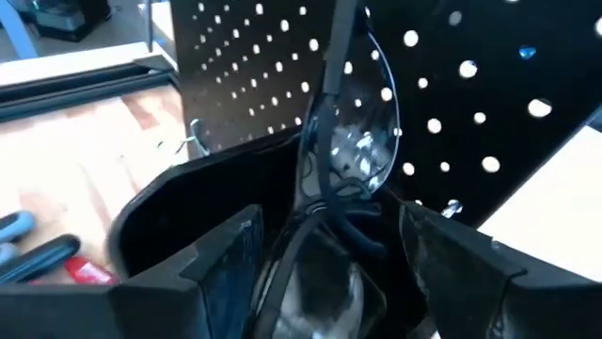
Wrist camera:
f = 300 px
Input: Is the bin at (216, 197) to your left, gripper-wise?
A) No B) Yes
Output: B
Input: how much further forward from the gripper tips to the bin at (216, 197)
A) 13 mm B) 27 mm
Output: B
